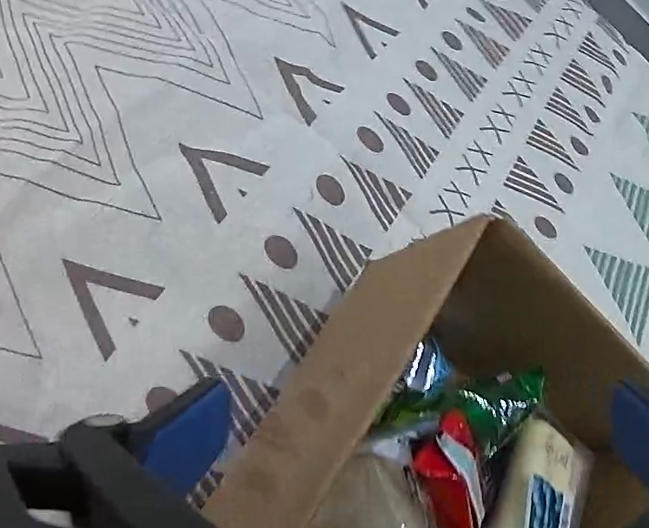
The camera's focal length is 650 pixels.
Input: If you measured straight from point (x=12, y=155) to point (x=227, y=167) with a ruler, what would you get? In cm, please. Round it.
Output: It comes to 10cm.
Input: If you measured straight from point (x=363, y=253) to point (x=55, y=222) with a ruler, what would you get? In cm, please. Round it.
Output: It comes to 15cm.
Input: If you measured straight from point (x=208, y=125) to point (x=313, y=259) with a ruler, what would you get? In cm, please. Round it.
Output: It comes to 8cm.
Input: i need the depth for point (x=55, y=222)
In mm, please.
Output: It's roughly 261mm from the lens.
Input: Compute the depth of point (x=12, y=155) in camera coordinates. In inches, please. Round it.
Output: Point (x=12, y=155) sits about 10in away.
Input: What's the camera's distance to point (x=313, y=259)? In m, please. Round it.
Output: Maybe 0.31m.
